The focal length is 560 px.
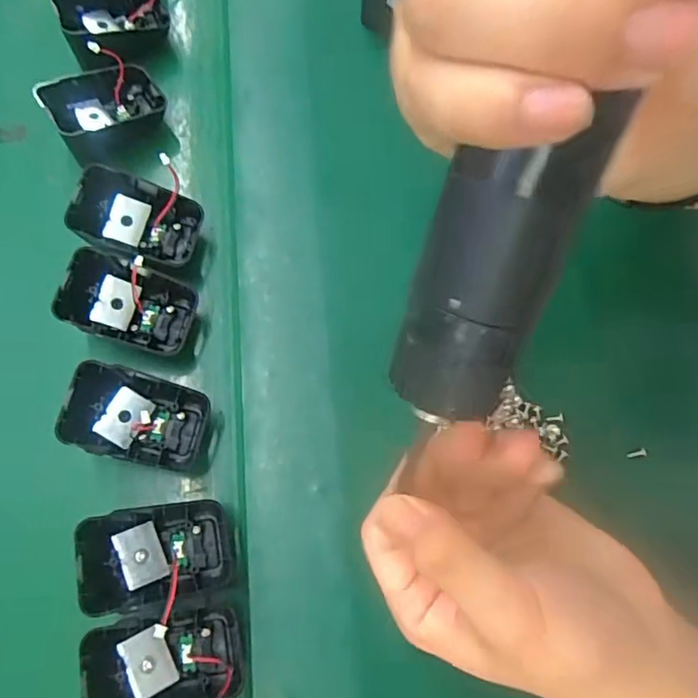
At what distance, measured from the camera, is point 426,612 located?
21.0cm

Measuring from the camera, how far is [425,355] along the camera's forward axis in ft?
0.504

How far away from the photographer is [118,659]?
0.248 m

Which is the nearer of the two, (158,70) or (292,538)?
(292,538)

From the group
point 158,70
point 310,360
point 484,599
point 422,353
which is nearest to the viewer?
point 422,353

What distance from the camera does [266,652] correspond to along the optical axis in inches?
10.75

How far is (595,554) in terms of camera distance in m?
0.221

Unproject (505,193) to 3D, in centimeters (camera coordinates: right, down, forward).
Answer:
(3.5, -3.5, 13.0)

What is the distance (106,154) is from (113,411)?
164 mm

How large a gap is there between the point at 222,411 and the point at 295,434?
46 millimetres

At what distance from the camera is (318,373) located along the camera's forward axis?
31.1cm

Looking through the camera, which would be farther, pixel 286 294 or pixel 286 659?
pixel 286 294

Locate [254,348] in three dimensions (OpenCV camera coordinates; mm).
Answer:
(-54, 0, 314)

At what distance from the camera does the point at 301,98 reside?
36.4 centimetres

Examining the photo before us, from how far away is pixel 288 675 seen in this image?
270mm

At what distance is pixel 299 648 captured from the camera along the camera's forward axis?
0.274 metres

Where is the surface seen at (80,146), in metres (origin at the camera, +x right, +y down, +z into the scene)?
(-0.161, -0.121, 0.327)

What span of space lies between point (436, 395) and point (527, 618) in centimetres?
8.5

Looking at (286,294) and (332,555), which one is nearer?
(332,555)

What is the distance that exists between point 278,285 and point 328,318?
35mm

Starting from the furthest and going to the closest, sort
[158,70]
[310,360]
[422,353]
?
1. [158,70]
2. [310,360]
3. [422,353]

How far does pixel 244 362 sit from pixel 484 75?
0.732 ft

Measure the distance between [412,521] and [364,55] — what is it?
1.020 feet
